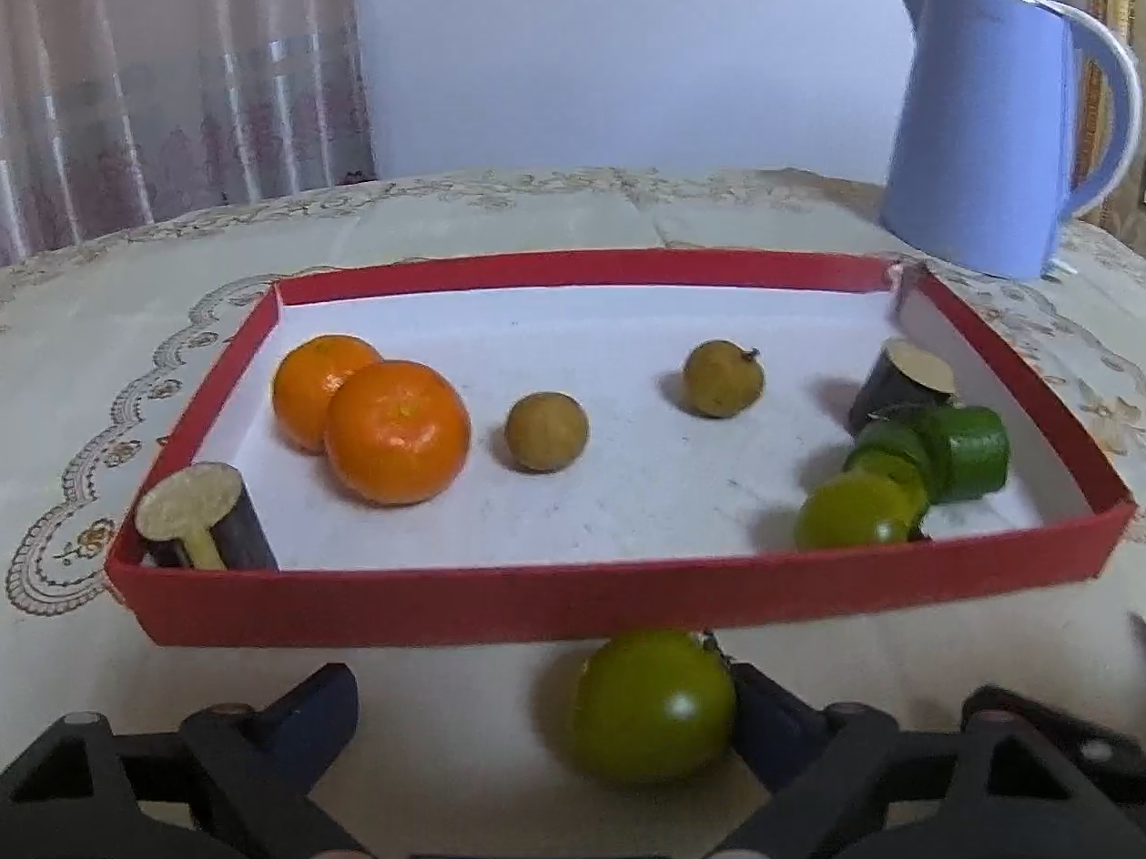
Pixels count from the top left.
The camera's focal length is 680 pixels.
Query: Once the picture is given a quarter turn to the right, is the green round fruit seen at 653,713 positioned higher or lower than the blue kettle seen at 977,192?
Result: higher
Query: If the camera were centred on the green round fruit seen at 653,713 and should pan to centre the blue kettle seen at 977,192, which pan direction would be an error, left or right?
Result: left
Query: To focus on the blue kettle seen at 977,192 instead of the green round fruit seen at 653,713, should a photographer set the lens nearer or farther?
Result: farther
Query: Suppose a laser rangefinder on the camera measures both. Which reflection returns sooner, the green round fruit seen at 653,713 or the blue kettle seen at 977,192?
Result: the green round fruit
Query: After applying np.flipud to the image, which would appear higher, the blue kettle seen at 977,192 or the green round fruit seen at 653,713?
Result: the green round fruit
